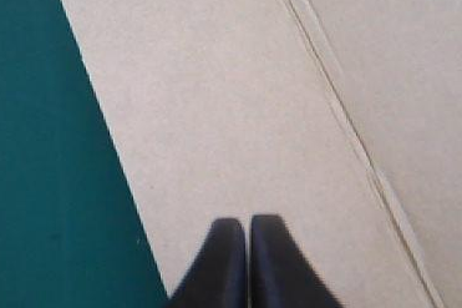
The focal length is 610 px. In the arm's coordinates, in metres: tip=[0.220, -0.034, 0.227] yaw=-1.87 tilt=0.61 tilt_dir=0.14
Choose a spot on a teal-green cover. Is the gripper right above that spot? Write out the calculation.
Teal-green cover: at (3, 277)
Spot straight below the gripper: (347, 232)
Error right in the image ≈ -0.182 m
Error up in the image ≈ -0.018 m
Image right, in the arm's axes = (cos(yaw), sin(yaw)) = (cos(-1.87), sin(-1.87)) = (-0.295, -0.956)
Image up, in the arm's axes = (-sin(yaw), cos(yaw)) = (0.956, -0.295)
Move = error right × image right + error up × image up = -0.182 × (-0.295, -0.956) + (-0.018) × (0.956, -0.295) = (0.036, 0.179) m
Target = tip + move = (0.220, -0.034) + (0.036, 0.179) = (0.256, 0.145) m
Length of the move = √(0.036² + 0.179²) = 0.183 m
Lined up (within 0.02 m)? 0.183 ≥ 0.02, so no
